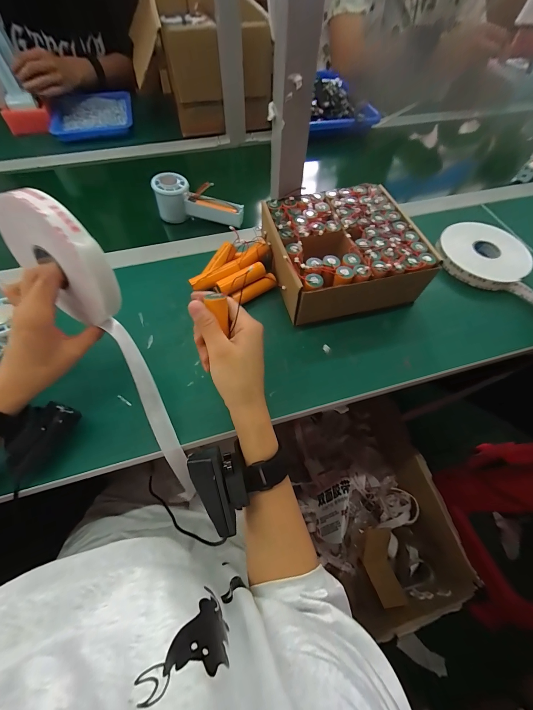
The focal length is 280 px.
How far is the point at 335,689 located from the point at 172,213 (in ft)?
1.879

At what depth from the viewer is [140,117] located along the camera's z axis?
696 millimetres

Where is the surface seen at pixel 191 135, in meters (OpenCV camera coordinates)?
(-0.172, -0.505, 0.640)

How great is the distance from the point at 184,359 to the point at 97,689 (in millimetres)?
274

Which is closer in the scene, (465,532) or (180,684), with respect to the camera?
(180,684)

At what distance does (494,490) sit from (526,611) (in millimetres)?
301

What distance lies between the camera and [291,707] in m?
0.128

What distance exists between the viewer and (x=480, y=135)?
83.3 centimetres

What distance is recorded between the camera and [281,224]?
374mm

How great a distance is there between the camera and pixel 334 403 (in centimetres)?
33.4

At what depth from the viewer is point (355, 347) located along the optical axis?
0.370 m

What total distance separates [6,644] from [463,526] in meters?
0.974

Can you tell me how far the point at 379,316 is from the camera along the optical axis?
1.306 ft

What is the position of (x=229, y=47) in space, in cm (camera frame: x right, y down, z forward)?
(-7.0, -58.5, 52.9)

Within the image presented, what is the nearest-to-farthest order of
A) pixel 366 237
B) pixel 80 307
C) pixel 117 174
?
pixel 80 307 < pixel 366 237 < pixel 117 174

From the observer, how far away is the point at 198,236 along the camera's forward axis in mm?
477

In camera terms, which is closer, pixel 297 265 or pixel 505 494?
pixel 297 265

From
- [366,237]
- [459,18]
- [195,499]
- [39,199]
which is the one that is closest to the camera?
[39,199]

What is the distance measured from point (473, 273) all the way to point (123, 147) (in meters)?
0.744

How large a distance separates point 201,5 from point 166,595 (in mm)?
1122

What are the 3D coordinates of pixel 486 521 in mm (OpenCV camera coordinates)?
(713, 539, 902)

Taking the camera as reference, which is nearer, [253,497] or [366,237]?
[253,497]

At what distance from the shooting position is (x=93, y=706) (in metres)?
0.130
